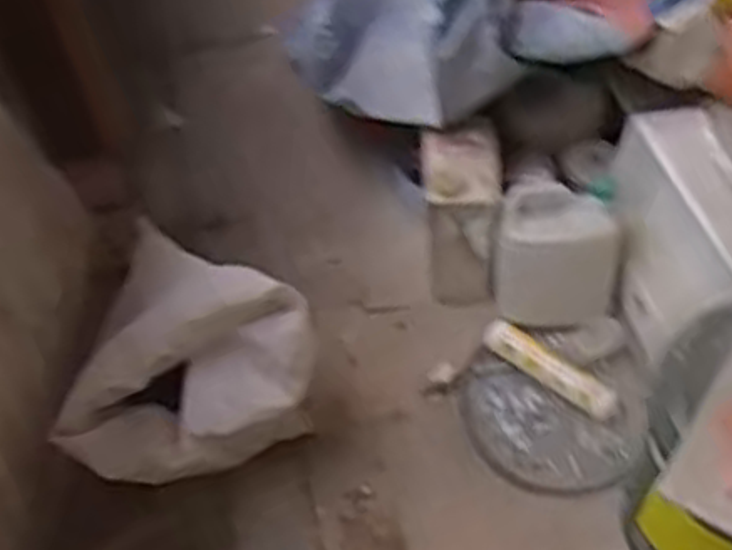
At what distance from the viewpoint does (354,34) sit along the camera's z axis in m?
1.61

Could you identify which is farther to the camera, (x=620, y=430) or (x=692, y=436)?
(x=620, y=430)

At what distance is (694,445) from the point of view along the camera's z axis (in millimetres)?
1142

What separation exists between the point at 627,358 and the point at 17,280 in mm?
890

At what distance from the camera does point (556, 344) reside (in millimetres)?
1608

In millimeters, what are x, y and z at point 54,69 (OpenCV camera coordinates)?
(-568, -374, 2045)

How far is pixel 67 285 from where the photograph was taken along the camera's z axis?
1.61m

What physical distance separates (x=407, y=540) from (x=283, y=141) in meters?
0.76

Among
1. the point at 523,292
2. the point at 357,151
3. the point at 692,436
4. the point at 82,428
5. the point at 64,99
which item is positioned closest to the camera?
the point at 692,436

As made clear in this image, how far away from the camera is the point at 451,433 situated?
1.57m

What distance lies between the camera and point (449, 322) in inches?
65.61

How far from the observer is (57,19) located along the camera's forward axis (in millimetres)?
1988

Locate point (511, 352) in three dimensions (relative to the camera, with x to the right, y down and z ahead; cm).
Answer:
(21.8, 11.6, 159.6)

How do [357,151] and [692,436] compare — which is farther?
[357,151]

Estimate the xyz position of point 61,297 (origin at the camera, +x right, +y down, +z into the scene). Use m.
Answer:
(-0.440, 0.034, 1.601)

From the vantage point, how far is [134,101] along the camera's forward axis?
2.25m

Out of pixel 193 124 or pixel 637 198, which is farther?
pixel 193 124

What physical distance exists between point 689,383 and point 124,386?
2.398 ft

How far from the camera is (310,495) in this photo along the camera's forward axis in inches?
60.31

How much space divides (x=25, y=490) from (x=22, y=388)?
145mm

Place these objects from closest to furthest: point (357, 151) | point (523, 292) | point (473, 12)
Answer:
point (473, 12)
point (523, 292)
point (357, 151)

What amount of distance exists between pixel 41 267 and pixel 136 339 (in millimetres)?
233

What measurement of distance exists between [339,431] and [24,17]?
3.068 feet
